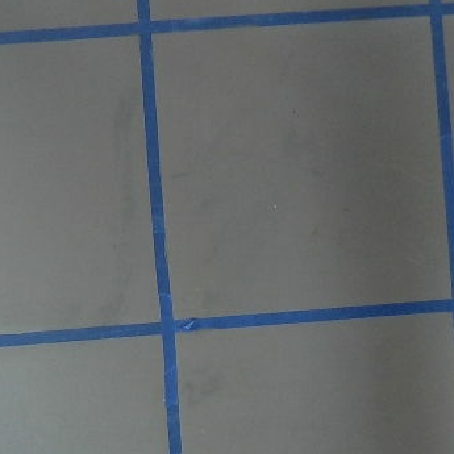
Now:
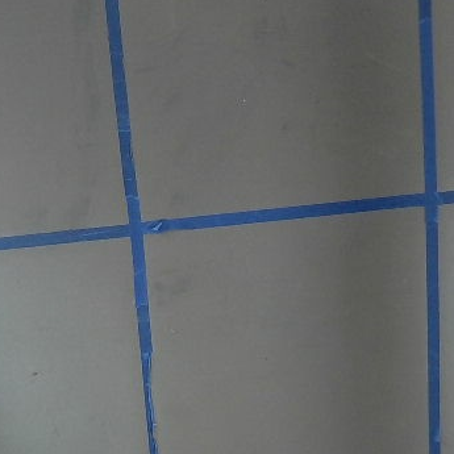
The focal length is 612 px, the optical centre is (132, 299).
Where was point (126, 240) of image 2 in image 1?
[158, 337]
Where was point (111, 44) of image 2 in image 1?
[148, 151]
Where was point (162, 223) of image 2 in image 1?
[194, 321]
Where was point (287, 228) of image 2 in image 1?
[318, 329]
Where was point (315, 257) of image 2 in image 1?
[346, 359]
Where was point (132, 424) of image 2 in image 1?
out of view
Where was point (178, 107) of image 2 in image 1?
[211, 211]
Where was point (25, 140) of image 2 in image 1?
[62, 238]
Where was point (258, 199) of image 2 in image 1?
[289, 300]
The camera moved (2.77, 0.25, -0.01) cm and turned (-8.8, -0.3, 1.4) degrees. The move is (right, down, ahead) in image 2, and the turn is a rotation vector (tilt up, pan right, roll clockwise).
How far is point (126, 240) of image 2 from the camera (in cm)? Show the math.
In image 1: (158, 337)
Lens distortion: small
Corrected for the turn = (158, 337) rotated by (8.8, 0.3, -1.4) degrees = (161, 242)
Shift in x = 161 - 126 = 35 px
Pixels from centre = 161 - 132 = 29 px
Depth = (focal length · move right - pixels from centre · move ahead) / shift = (612 · 2.77 - 29 · (-0.01)) / 35 = (1695.24 - (-0.29)) / 35 = 1695.53 / 35 = 48.4 cm
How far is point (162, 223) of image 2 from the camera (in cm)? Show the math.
In image 1: (194, 321)
Lens distortion: small
Corrected for the turn = (194, 321) rotated by (8.8, 0.3, -1.4) degrees = (197, 225)
Shift in x = 197 - 162 = 35 px
Pixels from centre = 197 - 132 = 65 px
Depth = (focal length · move right - pixels from centre · move ahead) / shift = (612 · 2.77 - 65 · (-0.01)) / 35 = (1695.24 - (-0.65)) / 35 = 1695.89 / 35 = 48.5 cm
